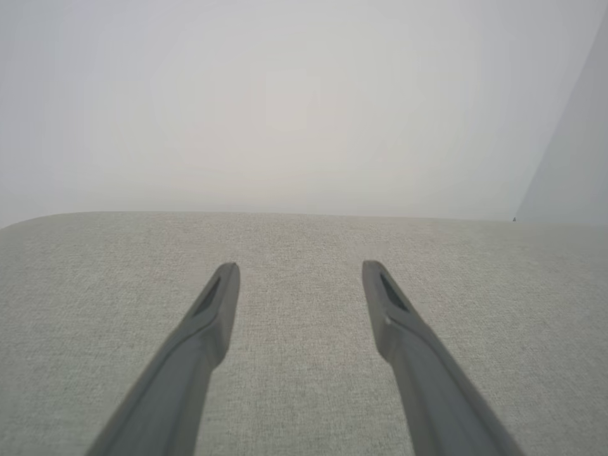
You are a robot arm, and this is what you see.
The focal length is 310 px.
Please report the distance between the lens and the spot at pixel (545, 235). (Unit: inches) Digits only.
17.0
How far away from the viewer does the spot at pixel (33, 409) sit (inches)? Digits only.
7.7
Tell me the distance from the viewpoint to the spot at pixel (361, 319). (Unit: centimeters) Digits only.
26.9
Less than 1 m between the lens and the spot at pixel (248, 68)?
Yes.
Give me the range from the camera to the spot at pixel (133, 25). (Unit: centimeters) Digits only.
46.4
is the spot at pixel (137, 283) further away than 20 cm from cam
Yes.
